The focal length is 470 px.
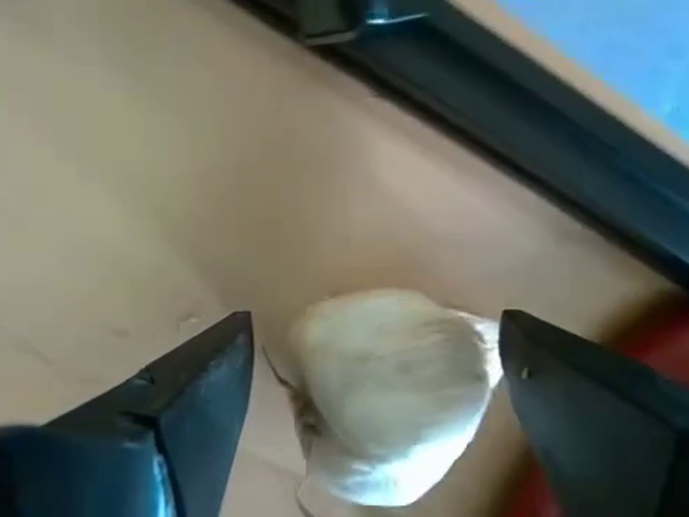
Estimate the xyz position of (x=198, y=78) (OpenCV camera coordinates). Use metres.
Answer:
(-0.036, -0.044, 0.112)

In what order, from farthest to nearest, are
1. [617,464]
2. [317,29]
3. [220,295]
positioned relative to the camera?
[220,295], [317,29], [617,464]

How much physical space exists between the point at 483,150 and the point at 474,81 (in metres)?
0.023

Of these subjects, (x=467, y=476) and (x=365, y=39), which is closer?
(x=365, y=39)

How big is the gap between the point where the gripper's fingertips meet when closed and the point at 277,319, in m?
0.028

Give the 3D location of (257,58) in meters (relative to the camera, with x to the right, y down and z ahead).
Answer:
(-0.022, -0.049, 0.114)

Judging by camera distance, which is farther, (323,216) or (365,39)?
(323,216)

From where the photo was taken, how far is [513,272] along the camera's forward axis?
13.3 cm

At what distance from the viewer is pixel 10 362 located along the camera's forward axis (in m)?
0.113

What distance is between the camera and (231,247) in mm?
119

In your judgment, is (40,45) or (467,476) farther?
(467,476)

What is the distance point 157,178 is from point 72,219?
0.074ft

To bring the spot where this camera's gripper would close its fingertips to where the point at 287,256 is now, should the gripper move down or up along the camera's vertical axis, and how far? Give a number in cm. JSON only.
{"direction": "up", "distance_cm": 1.9}

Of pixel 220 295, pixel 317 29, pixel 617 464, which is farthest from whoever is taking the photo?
pixel 220 295

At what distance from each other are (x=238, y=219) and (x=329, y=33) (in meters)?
0.049

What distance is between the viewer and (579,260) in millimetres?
136

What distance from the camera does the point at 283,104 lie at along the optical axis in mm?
116

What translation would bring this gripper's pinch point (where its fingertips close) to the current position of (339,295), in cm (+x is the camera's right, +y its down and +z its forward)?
(-0.8, -0.8, 1.5)

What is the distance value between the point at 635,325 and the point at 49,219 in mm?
164

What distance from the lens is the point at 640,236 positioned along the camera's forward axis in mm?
125

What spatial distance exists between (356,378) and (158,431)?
4.6 centimetres

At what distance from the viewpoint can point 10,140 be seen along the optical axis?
10.7 centimetres

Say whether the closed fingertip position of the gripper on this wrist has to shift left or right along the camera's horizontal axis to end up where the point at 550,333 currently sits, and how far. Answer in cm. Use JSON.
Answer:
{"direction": "right", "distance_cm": 3.3}

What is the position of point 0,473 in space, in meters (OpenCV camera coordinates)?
(-0.028, 0.018, 0.037)

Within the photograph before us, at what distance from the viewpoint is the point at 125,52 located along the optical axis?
0.356ft

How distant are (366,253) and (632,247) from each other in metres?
0.076

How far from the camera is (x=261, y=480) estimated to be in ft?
0.419
